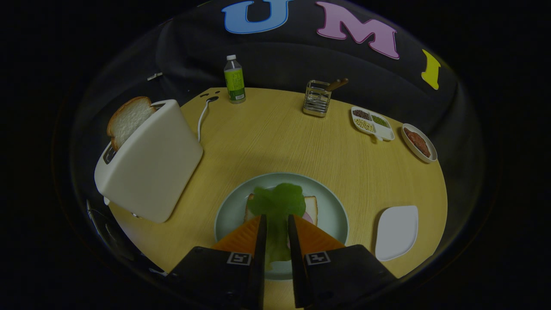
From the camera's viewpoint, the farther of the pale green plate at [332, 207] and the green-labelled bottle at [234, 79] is the green-labelled bottle.
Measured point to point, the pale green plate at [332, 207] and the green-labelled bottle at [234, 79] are 46.6 centimeters apart.
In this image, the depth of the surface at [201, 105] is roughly 45.9 centimeters.
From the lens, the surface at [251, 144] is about 31.3 centimeters away.
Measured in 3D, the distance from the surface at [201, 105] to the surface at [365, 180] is 61.3 centimeters.
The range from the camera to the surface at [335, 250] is 6.7 centimeters.
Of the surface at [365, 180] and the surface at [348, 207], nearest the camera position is the surface at [348, 207].
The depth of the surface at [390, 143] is 34.2 centimeters.
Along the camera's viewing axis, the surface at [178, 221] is 18.3 centimeters out.
